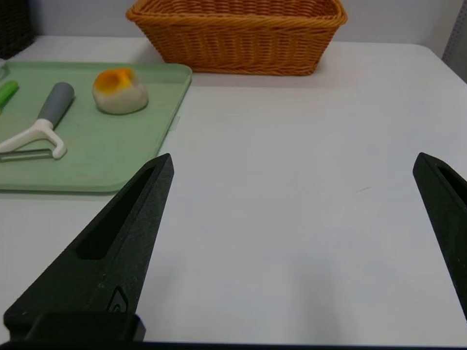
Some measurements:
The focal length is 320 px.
Prompt: Not the length, the width: how wide is the food, in metres?
Response: 0.059 m

Prompt: please estimate depth for the food
[metres]
Response: 0.355 m

Prompt: Give the depth of the peeler at <60, 97> relative to the camera. [metres]
Response: 0.368 m

Prompt: Please estimate how far the tray at <112, 142> lies from the peeler at <60, 97>. [metres]
Response: 0.105 m

